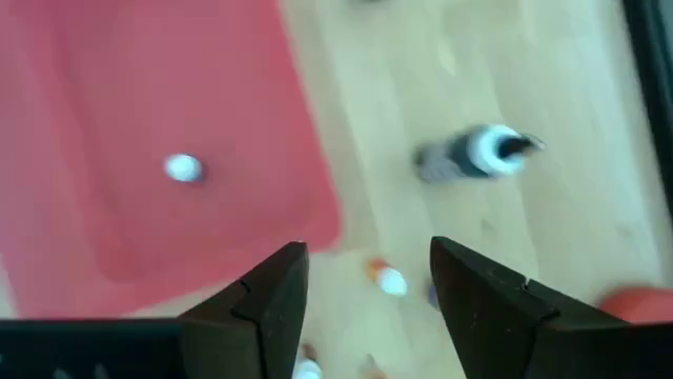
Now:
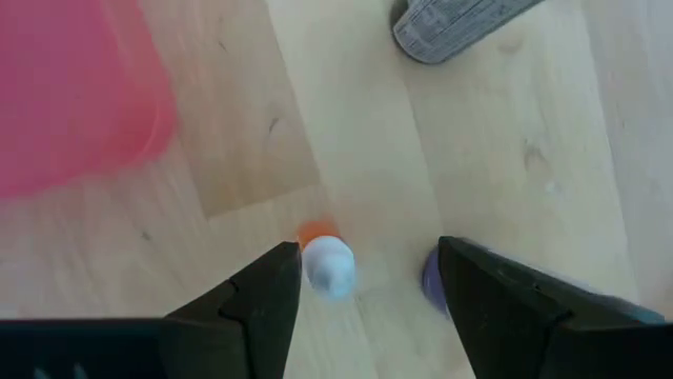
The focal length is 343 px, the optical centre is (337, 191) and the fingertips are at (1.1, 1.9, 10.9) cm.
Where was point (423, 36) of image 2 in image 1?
[431, 175]
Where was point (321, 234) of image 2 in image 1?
[383, 266]
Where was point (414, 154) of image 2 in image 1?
[426, 226]
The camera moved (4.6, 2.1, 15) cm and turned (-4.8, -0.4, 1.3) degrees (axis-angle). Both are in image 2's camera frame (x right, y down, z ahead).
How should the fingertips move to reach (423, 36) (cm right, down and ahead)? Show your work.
Same point in image 1: (431, 175)
Lens distortion: small
Corrected for the turn = (431, 175) rotated by (4.8, 0.4, -1.3) degrees = (434, 144)
Disparity in y = 144 - 36 = 108 px
Pixels from centre = 144 - 191 = -47 px
Depth = (focal length × move down - pixels from centre × move ahead) / disparity = (343 × 2.1 - (-47) × 15) / 108 = (720.3 - (-705)) / 108 = 1425.3 / 108 = 13.2 cm
Right of the camera = (x - centre x) × depth / focal length = (423 - 337) × 13.2 / 343 = 3.3 cm
Down from the camera = (y - centre y) × depth / focal length = (36 - 191) × 13.2 / 343 = -6.0 cm
From the fingertips = (right, down, depth) - fingertips = (3.3, -6.0, 13.2) - (1.1, 1.9, 10.9) = (2.2, -7.9, 2.3) cm
If I closed now, would that point be between the fingertips? no
